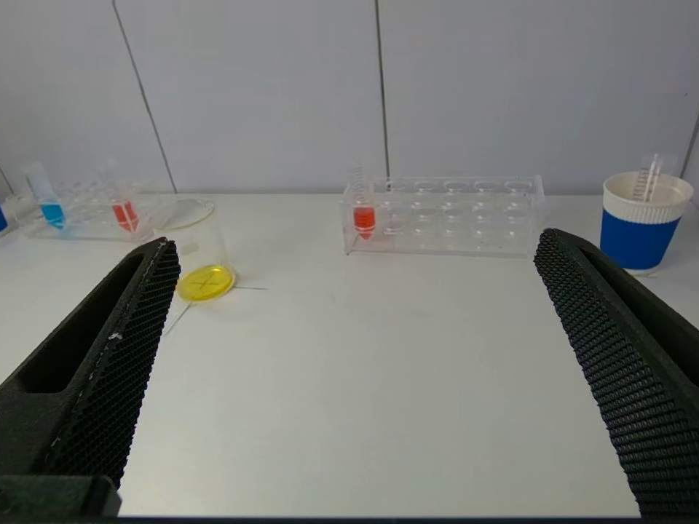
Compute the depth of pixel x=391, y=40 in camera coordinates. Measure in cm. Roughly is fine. About 64 cm.
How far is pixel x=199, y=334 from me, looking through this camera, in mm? About 514 mm.
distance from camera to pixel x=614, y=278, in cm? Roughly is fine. About 11 cm.
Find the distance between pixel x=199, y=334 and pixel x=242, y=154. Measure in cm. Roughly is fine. About 38 cm.
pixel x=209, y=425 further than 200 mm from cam Yes.
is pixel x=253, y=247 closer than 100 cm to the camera Yes.
